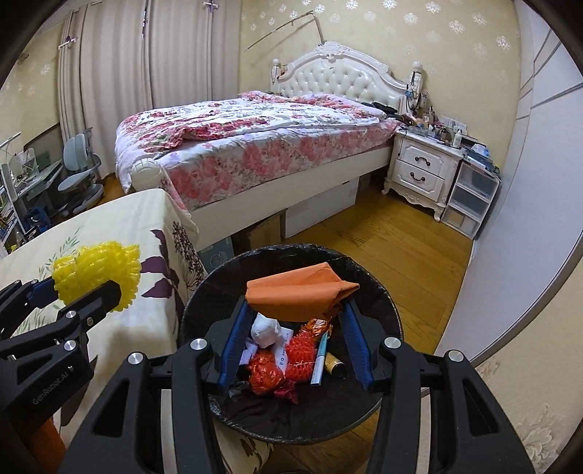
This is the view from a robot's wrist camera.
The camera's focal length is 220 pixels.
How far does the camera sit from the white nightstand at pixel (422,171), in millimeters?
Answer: Depth: 1358 millimeters.
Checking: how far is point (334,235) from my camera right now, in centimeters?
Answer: It's roughly 127.6 centimeters from the lens.
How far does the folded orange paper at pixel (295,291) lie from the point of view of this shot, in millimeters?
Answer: Close to 109 millimeters.
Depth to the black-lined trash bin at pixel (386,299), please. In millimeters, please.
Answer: Estimated at 272 millimeters.
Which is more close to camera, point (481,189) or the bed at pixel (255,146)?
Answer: The bed at pixel (255,146) is in front.
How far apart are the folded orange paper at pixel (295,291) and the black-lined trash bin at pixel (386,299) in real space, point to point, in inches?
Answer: Just about 8.2 inches.
